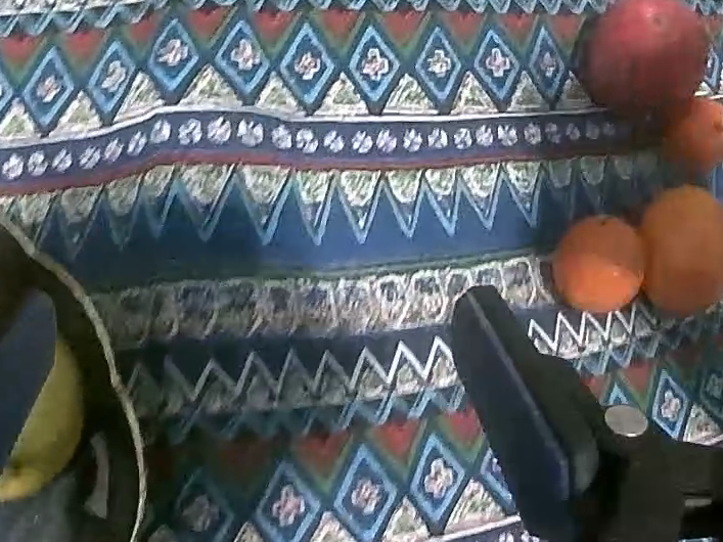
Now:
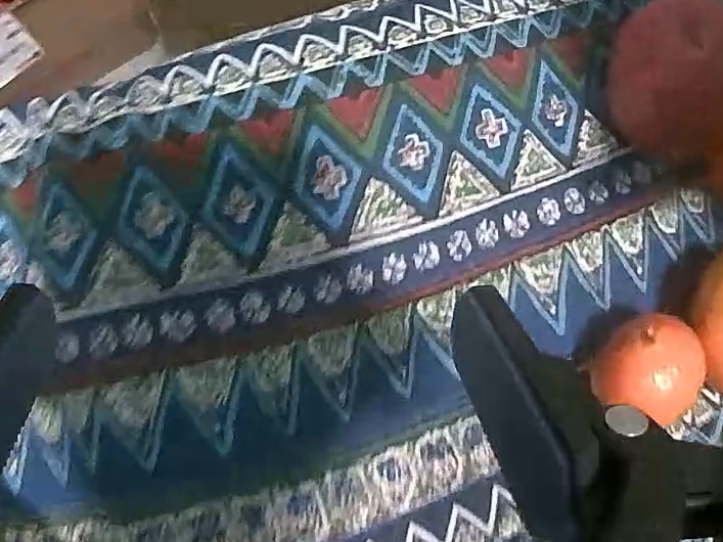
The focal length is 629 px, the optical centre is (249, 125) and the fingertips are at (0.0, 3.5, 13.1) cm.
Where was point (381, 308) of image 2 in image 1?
[400, 167]
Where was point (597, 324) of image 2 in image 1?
[561, 223]
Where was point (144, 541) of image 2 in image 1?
[188, 298]
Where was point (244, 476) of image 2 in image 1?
[277, 264]
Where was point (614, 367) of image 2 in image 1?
[570, 256]
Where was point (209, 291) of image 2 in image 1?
[276, 118]
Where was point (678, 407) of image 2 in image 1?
[614, 303]
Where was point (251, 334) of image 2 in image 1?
[301, 158]
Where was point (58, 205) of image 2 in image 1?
[174, 33]
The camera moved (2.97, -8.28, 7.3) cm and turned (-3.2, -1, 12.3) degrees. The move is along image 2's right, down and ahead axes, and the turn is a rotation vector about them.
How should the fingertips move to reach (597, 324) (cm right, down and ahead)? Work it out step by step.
Match in image 1: (561, 223)
Lens distortion: too large to triangulate
Depth by eye ≈ 22.5 cm
Right of the camera ≈ 14.6 cm
Down from the camera ≈ 8.4 cm
From the fingertips = (right, down, depth) − fingertips = (14.6, 8.4, 22.5) − (0.0, 3.5, 13.1) = (14.6, 4.9, 9.4) cm
Would the fingertips close on that exact spot? no
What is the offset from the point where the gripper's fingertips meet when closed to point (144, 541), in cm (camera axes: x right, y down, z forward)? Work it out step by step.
Match in image 1: (188, 298)
Lens distortion: too large to triangulate
Depth by eye ≈ 17.9 cm
Right of the camera ≈ -3.6 cm
Down from the camera ≈ 14.3 cm
From the fingertips = (right, down, depth) − fingertips = (-3.6, 14.3, 17.9) − (0.0, 3.5, 13.1) = (-3.6, 10.8, 4.8) cm
Would the fingertips close on that exact spot? no
